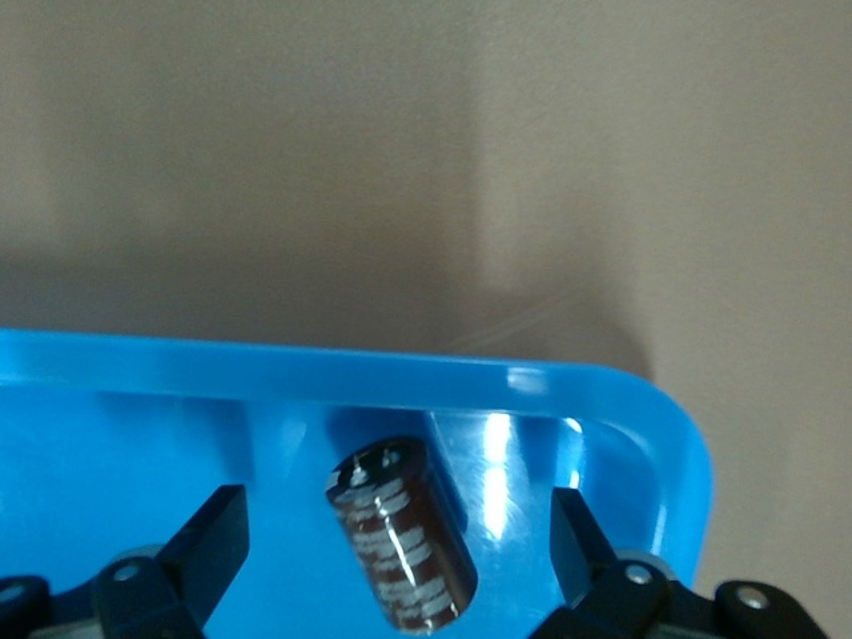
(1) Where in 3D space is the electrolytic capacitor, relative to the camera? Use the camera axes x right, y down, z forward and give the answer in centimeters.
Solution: (-1.2, 4.3, 13.3)
